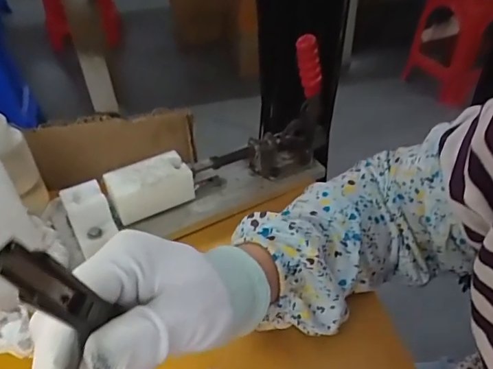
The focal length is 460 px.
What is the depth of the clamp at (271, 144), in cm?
43.5
